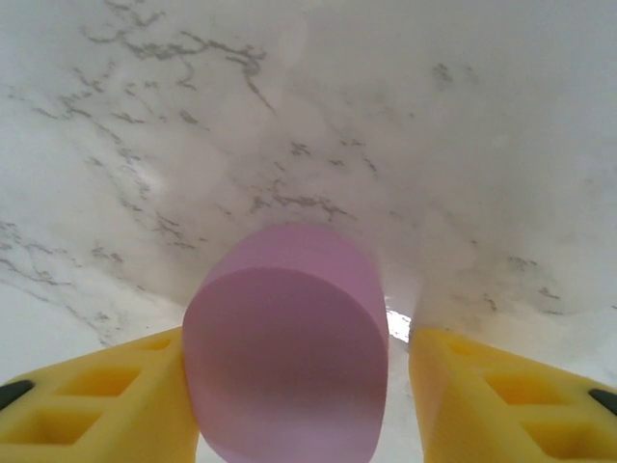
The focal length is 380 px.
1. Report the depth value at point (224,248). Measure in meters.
0.089
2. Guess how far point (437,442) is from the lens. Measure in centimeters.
7.3
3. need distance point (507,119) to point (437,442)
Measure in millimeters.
63
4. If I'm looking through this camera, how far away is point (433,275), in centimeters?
8.3
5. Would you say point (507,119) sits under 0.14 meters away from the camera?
Yes
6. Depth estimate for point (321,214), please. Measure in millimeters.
82
